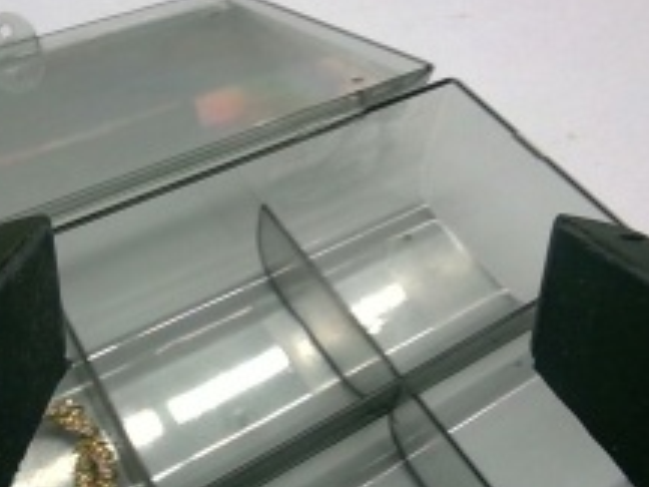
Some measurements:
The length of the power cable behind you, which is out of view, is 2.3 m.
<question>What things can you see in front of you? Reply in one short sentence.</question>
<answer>I can see a clear plastic container with dividers and an open lid, a gold twisted item, and two dark gripper fingers.</answer>
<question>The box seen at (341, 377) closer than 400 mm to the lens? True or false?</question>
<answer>True.</answer>
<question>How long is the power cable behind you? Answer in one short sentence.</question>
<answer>The power cable is 2.3 m long.</answer>
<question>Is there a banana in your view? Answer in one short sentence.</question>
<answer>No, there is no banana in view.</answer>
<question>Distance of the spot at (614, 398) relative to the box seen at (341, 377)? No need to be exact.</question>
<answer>85 mm.</answer>
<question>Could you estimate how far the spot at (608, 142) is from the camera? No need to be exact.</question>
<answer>256 mm.</answer>
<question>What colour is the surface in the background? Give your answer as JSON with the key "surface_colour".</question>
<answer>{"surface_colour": "white"}</answer>
